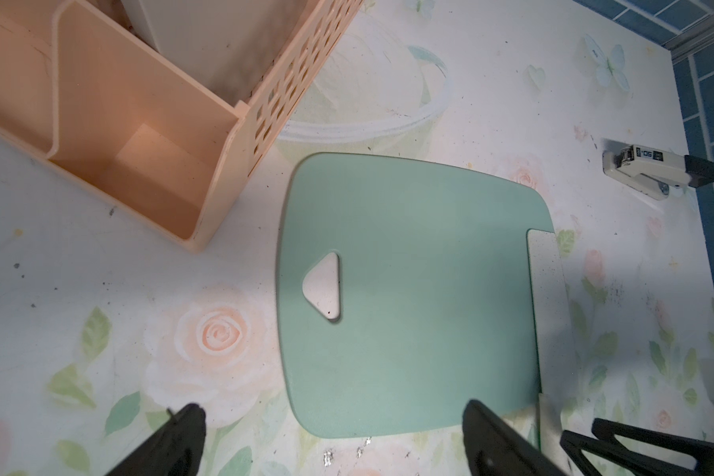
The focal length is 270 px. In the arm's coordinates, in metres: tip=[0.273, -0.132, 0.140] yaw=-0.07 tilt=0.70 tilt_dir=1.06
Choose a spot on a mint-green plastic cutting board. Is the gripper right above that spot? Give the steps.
Mint-green plastic cutting board: at (429, 342)
Going straight down, the gripper lands at: (280, 338)
Offset right in the picture: about 0.143 m
Offset up in the picture: about -0.011 m
Picture right, in the arm's axes = (cos(yaw), sin(yaw)) = (cos(-0.07), sin(-0.07)) = (0.998, -0.070)
Picture up, in the arm's axes = (-sin(yaw), cos(yaw)) = (0.070, 0.998)
Move = offset right * picture right + offset up * picture up = 0.143 * (0.998, -0.070) + (-0.011) * (0.070, 0.998) = (0.142, -0.021) m
Goal = tip + move = (0.273, -0.132) + (0.142, -0.021) = (0.415, -0.153) m
Length of the move = sqrt(0.142^2 + (-0.021)^2) = 0.144 m
Lined up (within 0.02 m)? 0.144 >= 0.02, so no
